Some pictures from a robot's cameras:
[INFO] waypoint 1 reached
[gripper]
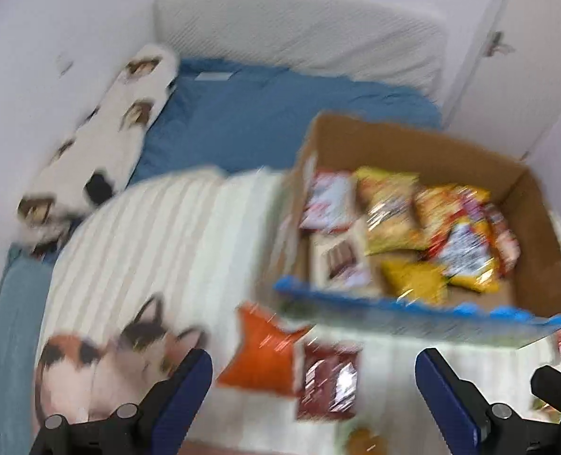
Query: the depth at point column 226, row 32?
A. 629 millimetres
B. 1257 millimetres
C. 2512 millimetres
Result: B
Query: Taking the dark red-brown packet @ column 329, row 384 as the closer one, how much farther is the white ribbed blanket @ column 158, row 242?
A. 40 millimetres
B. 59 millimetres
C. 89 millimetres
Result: C
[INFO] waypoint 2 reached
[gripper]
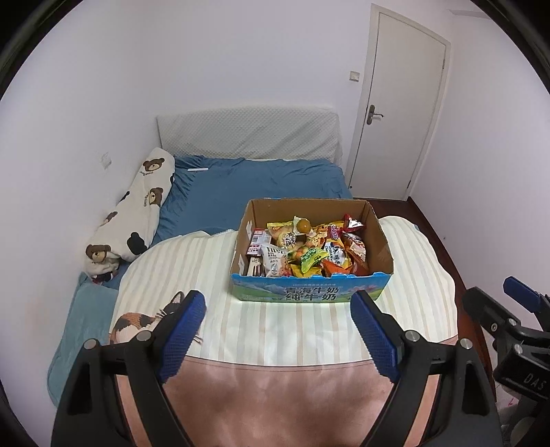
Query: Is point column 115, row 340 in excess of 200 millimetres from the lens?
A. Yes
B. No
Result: A
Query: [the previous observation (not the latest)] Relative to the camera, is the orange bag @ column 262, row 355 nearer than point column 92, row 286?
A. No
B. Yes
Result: B
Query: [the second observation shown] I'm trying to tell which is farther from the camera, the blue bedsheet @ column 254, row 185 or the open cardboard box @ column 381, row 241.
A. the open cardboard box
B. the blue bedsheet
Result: B
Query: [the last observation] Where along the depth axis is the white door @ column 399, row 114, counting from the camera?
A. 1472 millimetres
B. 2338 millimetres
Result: A
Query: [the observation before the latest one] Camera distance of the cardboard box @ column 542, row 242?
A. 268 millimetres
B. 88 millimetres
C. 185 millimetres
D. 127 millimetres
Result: A
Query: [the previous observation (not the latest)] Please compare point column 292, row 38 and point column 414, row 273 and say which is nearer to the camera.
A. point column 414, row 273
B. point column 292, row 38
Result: A
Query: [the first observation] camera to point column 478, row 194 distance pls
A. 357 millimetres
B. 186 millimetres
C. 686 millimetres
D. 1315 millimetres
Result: A
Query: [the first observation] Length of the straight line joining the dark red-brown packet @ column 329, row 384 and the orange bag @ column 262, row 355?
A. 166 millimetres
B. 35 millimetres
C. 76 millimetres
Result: C
